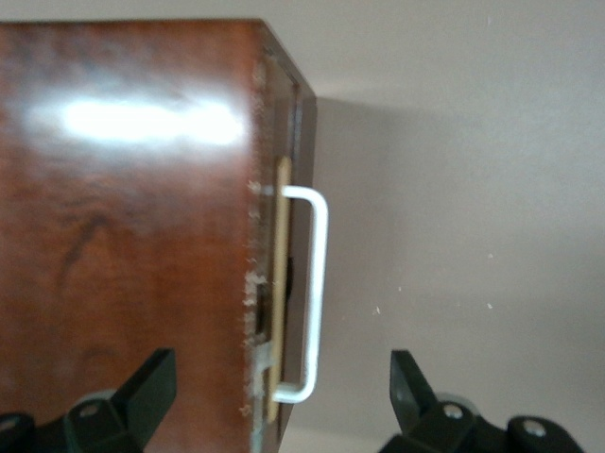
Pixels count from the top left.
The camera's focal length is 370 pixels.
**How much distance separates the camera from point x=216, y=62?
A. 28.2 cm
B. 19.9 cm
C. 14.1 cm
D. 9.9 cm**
B

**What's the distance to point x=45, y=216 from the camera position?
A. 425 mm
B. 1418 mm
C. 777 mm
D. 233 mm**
D

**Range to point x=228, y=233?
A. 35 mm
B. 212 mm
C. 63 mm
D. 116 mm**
B

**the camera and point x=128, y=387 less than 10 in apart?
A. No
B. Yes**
B

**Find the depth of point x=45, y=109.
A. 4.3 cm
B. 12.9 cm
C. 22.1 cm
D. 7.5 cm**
C

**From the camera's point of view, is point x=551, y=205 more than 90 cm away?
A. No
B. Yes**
A

